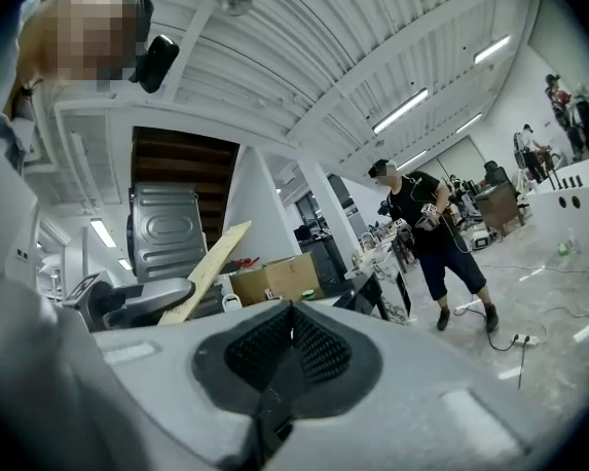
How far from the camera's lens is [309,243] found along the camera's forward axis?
6.765 ft

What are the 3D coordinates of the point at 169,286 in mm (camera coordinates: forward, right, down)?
(147, -144, 61)

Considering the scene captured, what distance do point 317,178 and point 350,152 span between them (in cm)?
184.7

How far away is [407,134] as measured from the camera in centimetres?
334.4

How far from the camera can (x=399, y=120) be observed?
2.721m

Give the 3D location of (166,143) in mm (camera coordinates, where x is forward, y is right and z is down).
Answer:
(1303, -1480, -1047)

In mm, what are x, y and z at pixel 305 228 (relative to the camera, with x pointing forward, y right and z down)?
(2181, 159, -93)

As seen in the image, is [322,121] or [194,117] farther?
[322,121]

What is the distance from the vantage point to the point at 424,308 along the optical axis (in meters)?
1.590

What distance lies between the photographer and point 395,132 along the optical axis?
3.120 m

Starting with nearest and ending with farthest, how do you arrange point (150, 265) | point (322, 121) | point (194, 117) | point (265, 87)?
1. point (150, 265)
2. point (194, 117)
3. point (265, 87)
4. point (322, 121)

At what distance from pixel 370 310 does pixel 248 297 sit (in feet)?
3.138

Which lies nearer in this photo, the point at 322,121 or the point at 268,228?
the point at 268,228

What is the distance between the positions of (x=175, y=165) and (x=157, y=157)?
245mm

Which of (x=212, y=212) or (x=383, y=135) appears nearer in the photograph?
(x=212, y=212)

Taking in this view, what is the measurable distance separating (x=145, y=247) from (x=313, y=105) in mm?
2614

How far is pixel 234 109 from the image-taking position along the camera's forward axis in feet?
5.032

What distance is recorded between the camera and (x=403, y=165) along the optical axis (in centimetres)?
447.4

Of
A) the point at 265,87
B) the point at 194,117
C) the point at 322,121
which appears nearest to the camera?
the point at 194,117

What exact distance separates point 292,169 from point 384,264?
6.928 meters

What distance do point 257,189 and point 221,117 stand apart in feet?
3.271

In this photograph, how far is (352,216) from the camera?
7.469 metres

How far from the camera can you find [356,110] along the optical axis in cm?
211.4
